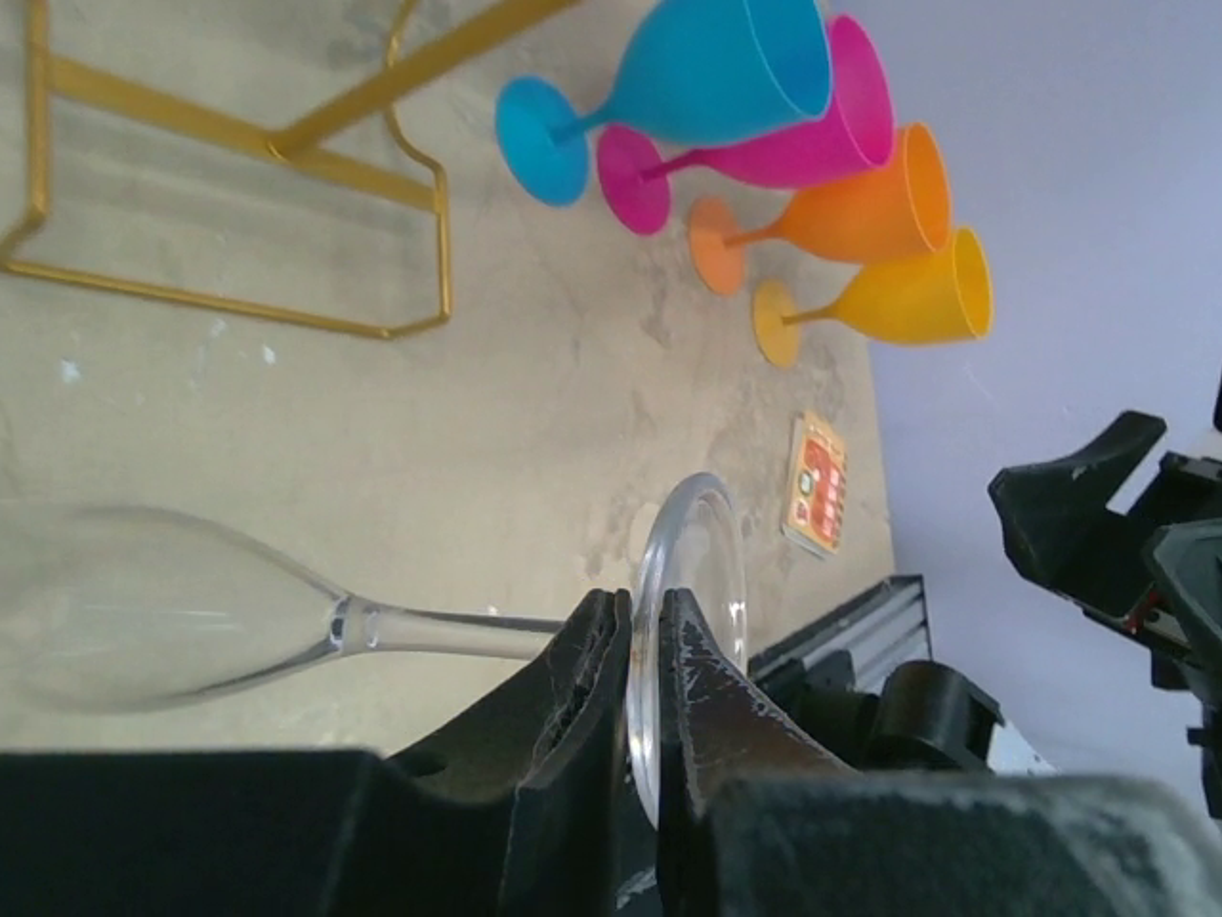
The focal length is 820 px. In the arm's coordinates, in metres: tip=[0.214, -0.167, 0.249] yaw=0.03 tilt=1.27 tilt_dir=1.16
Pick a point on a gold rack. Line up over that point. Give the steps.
Gold rack: at (54, 75)
Where the gripper would land: (110, 619)
Error right in the image ~ -0.056 m
Error up in the image ~ 0.158 m
Image right, in the arm's axes = (cos(yaw), sin(yaw)) = (cos(0.03), sin(0.03)) = (1.000, 0.030)
Image up, in the arm's axes = (-sin(yaw), cos(yaw)) = (-0.030, 1.000)
Move = error right * image right + error up * image up = -0.056 * (1.000, 0.030) + 0.158 * (-0.030, 1.000) = (-0.061, 0.156) m
Target = tip + move = (0.214, -0.167) + (-0.061, 0.156) = (0.153, -0.011) m
Distance to move = sqrt((-0.061)**2 + 0.156**2) = 0.168 m
Lined up before the move (within 0.02 m)? 0.168 >= 0.02, so no
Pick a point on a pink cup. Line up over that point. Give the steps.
Pink cup: at (829, 148)
Where the gripper would land: (110, 619)
Error right in the image ~ 0.247 m
Error up in the image ~ 0.255 m
Image right, in the arm's axes = (cos(yaw), sin(yaw)) = (cos(0.03), sin(0.03)) = (1.000, 0.030)
Image up, in the arm's axes = (-sin(yaw), cos(yaw)) = (-0.030, 1.000)
Move = error right * image right + error up * image up = 0.247 * (1.000, 0.030) + 0.255 * (-0.030, 1.000) = (0.239, 0.262) m
Target = tip + move = (0.214, -0.167) + (0.239, 0.262) = (0.453, 0.095) m
Distance to move = sqrt(0.239**2 + 0.262**2) = 0.355 m
Lined up before the move (within 0.02 m)? 0.355 >= 0.02, so no
